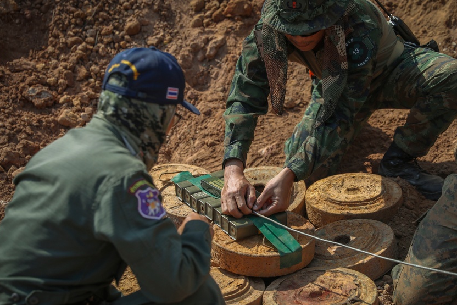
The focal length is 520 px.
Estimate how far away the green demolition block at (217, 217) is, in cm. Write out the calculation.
Endpoints: (221, 206), (219, 226)
Actual size: about 13.8 cm
Apparent size = sqrt((221 - 219)^2 + (226 - 206)^2) = 20 px
Depth = focal length * actual size / apparent size = 520 * 13.8 / 20 = 358.8 cm
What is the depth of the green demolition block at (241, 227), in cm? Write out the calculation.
Endpoints: (228, 229), (258, 229)
Actual size: about 19.7 cm
Apparent size = 258 - 228 = 30 px
Depth = focal length * actual size / apparent size = 520 * 19.7 / 30 = 341.5 cm
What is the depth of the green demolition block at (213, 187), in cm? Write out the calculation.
Endpoints: (200, 184), (224, 184)
Actual size: about 17.3 cm
Apparent size = 224 - 200 = 24 px
Depth = focal length * actual size / apparent size = 520 * 17.3 / 24 = 374.8 cm
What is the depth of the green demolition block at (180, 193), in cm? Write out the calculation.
Endpoints: (189, 181), (178, 198)
Actual size: about 15.8 cm
Apparent size = sqrt((189 - 178)^2 + (198 - 181)^2) = 20 px
Depth = focal length * actual size / apparent size = 520 * 15.8 / 20 = 410.8 cm
